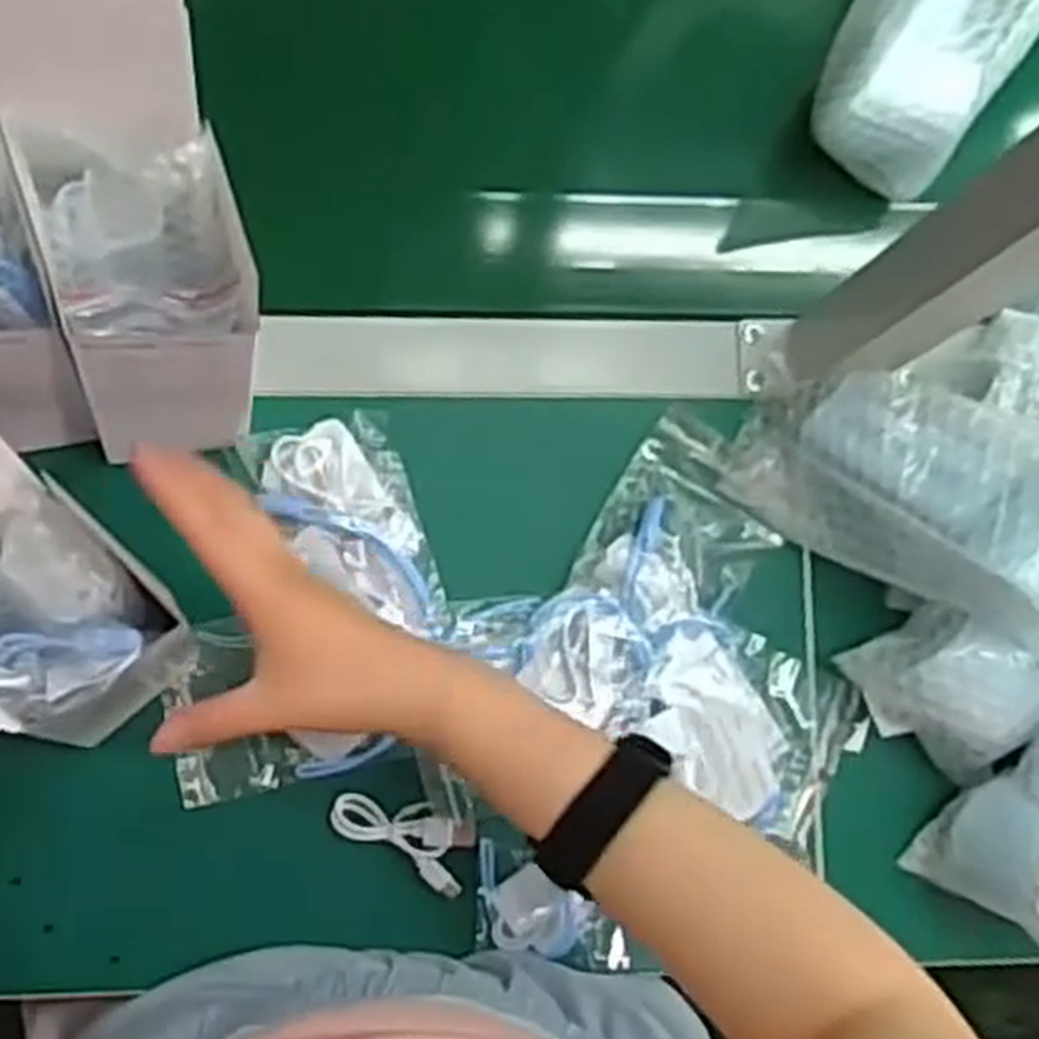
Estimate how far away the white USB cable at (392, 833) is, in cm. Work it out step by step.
Endpoints: (328, 809), (462, 889)
Physical size ~ 7.8 cm
Size in pixels = sqrt((462 - 328)**2 + (889 - 809)**2) = 156 px
Focal length ~ 1170 px
Depth = focal length * physical size / size in pixels = 1170 * 7.8 / 156 = 58.5 cm
